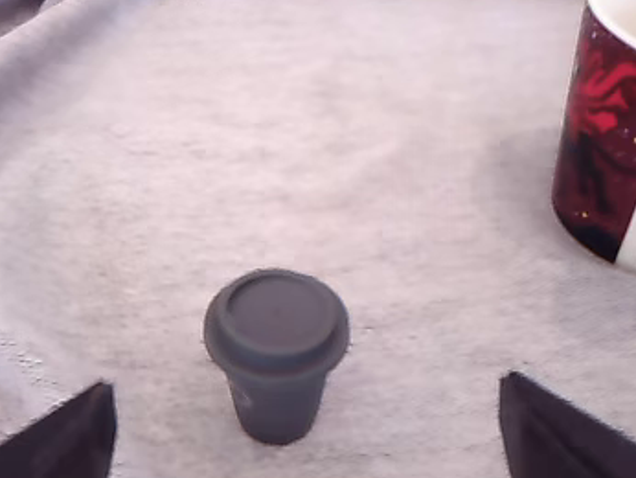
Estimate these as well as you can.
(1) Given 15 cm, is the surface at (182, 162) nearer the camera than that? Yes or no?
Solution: no
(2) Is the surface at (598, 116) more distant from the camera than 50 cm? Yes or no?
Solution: no
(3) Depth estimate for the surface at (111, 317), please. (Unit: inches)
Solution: It's about 9.7 in away.
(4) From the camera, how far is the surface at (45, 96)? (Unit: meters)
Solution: It's about 0.322 m away.
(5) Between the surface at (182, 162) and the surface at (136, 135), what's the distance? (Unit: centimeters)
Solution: That's roughly 2.5 cm.
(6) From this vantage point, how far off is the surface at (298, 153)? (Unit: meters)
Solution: Approximately 0.310 m.
